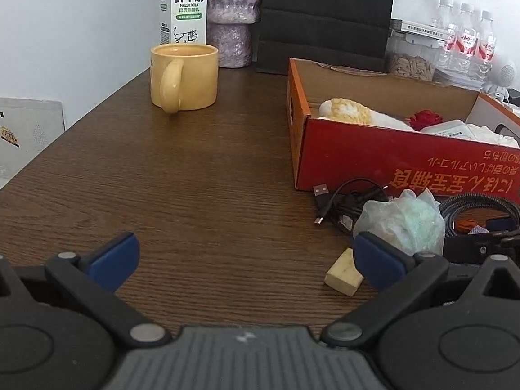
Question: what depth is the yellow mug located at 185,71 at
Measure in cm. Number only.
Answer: 41.9

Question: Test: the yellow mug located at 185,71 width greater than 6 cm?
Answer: Yes.

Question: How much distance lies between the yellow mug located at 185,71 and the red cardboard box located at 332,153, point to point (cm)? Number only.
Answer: 23.3

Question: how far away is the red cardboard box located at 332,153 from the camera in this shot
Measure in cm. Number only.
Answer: 27.4

